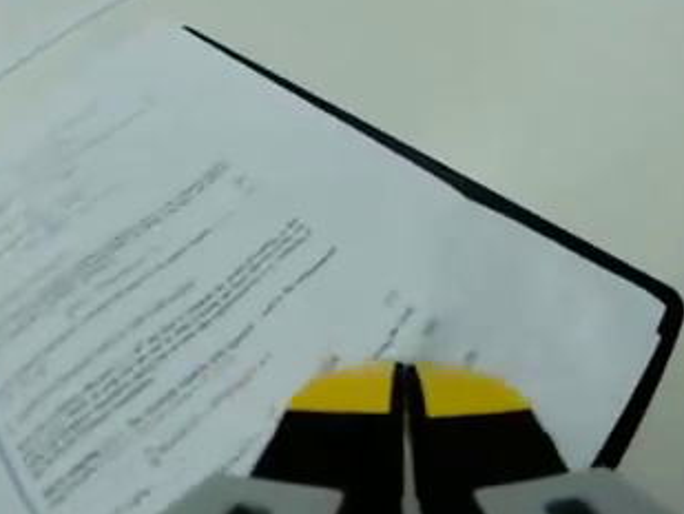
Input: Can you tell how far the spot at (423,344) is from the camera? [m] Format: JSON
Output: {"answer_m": 0.134}
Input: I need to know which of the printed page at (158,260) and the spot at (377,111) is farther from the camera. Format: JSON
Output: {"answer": "spot at (377,111)"}
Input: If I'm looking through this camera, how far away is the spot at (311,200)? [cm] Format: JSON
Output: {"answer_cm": 16.8}
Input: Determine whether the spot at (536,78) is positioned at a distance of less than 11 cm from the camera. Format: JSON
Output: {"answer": false}
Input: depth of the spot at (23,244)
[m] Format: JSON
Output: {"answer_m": 0.170}
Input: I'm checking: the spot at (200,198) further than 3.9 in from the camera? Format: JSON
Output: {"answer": true}
